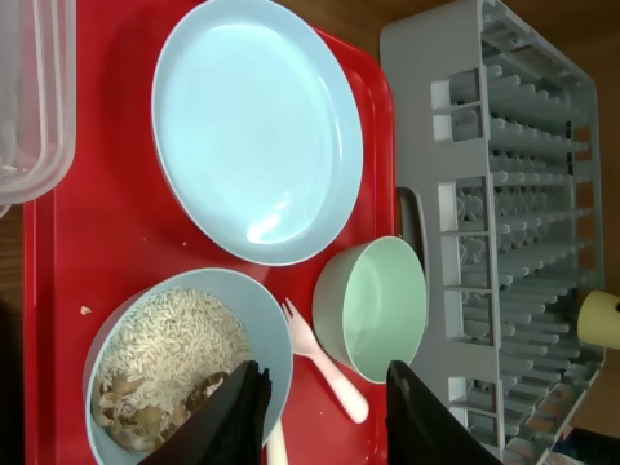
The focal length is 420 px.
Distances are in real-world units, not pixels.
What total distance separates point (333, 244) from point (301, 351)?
94 millimetres

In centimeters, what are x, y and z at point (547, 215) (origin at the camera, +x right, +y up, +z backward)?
(37.0, 2.7, -63.5)

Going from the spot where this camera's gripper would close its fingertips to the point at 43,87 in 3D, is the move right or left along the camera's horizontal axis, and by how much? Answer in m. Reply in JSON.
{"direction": "left", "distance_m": 0.084}

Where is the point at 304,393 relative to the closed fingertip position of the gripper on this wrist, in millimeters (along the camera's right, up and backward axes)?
(-7, -95, -240)

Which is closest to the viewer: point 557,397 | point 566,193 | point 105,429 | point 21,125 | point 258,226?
point 21,125

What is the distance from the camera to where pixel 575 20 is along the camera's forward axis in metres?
0.721

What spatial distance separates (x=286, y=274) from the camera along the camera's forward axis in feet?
1.060

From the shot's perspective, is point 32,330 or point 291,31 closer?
point 32,330

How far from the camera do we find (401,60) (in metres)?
0.403

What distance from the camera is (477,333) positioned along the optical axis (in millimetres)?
388

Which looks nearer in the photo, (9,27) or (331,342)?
(9,27)

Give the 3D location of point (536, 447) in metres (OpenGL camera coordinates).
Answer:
(0.269, -0.255, -0.480)

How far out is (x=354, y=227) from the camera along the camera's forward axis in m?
0.382

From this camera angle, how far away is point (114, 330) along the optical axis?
0.656 ft

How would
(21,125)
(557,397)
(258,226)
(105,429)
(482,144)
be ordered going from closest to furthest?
(21,125) < (105,429) < (258,226) < (482,144) < (557,397)

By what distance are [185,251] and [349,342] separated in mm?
176

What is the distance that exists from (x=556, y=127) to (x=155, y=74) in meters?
0.603

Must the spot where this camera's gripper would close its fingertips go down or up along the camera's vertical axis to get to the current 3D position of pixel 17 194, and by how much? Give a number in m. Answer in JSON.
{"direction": "up", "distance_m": 0.045}

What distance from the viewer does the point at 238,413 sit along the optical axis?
0.235 ft

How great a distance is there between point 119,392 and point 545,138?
571 millimetres

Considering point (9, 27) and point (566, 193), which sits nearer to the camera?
point (9, 27)

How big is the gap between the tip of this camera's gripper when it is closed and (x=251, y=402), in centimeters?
2.1

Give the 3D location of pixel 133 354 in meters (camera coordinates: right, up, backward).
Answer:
(-0.095, -0.066, -0.230)

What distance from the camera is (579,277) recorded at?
0.704m

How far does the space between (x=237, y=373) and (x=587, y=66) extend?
0.907 meters

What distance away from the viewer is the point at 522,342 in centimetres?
51.1

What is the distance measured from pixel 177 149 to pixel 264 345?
0.444ft
